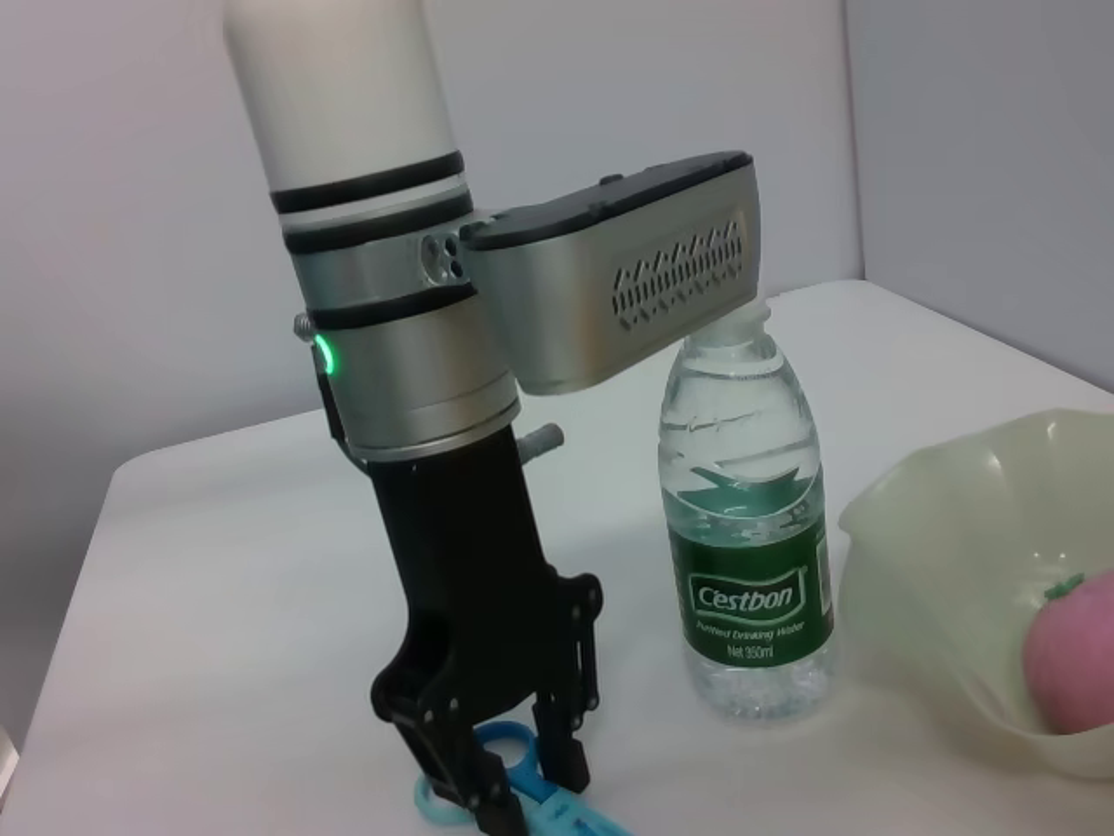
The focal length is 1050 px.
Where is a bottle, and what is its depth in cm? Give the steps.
Position in the image: (740, 471)
Endpoints: (669, 523), (823, 504)
Span in the image = √((823 − 669)² + (523 − 504)²) = 155 px
True span ≈ 5.6 cm
Distance = focal length × true span / span in the image = 1050 × 5.6 / 155 = 37.9 cm
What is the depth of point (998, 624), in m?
0.43
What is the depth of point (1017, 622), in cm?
43.2
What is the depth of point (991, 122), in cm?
65.0
